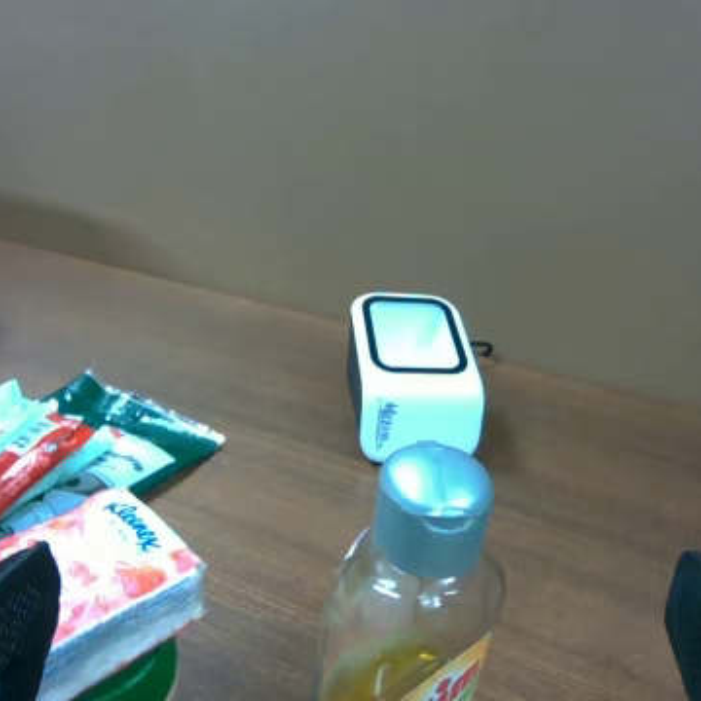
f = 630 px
<question>If the camera fired its flash, would the silver cap located at x=433, y=505 catch more of that light than the white box-shaped barcode scanner?
[1] yes [2] no</question>
<answer>1</answer>
<question>If a flash went off at the camera, which object would its light reach first, the white box-shaped barcode scanner or the silver cap located at x=433, y=505?
[1] the white box-shaped barcode scanner [2] the silver cap</question>
<answer>2</answer>
